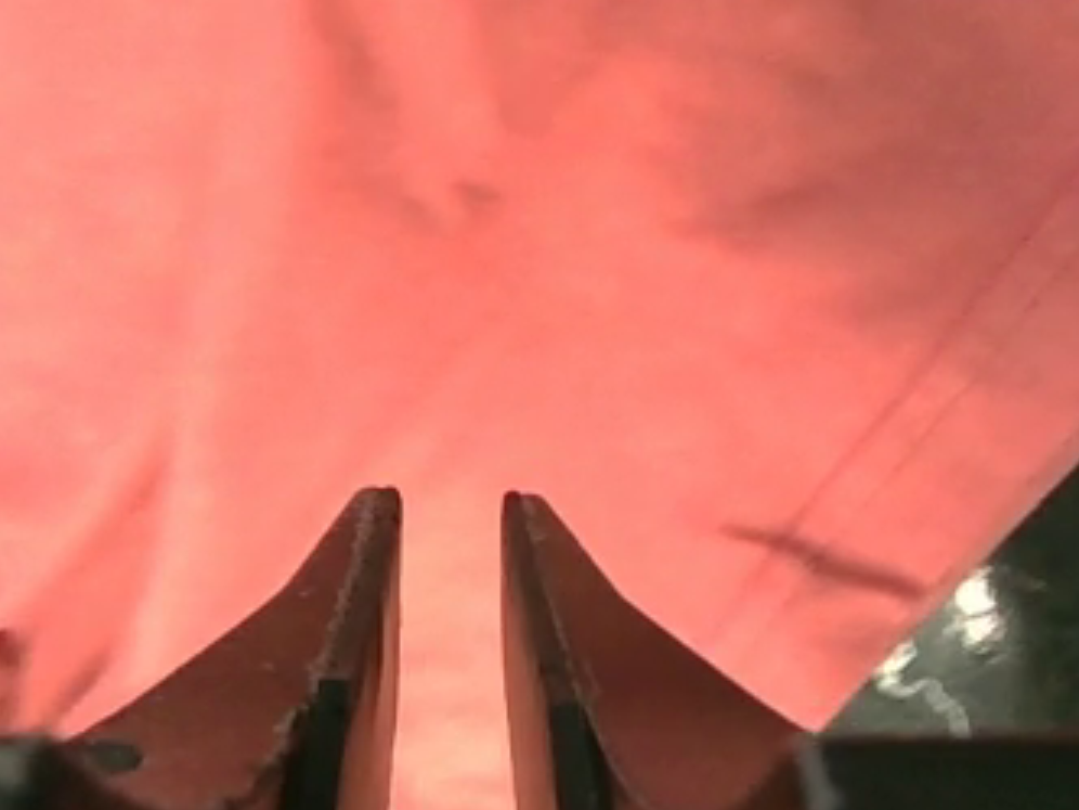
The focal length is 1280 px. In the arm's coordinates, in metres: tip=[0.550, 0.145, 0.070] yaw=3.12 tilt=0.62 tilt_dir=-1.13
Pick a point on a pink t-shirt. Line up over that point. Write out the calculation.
Pink t-shirt: at (385, 50)
Spot straight below the gripper: (565, 364)
Gap right in the picture ≈ -0.027 m
Gap up in the picture ≈ 0.049 m
Picture right, in the arm's axes = (cos(yaw), sin(yaw)) = (cos(3.12), sin(3.12)) = (-1.000, 0.022)
Picture up, in the arm's axes = (-sin(yaw), cos(yaw)) = (-0.022, -1.000)
Move = gap right · picture right + gap up · picture up = -0.027 · (-1.000, 0.022) + 0.049 · (-0.022, -1.000) = (0.026, -0.050) m
Goal = tip + move = (0.550, 0.145) + (0.026, -0.050) = (0.576, 0.095) m
Length of the move = √(0.026² + (-0.050)²) = 0.056 m
Lined up to begin with (within 0.02 m)? 0.056 ≥ 0.02, so no
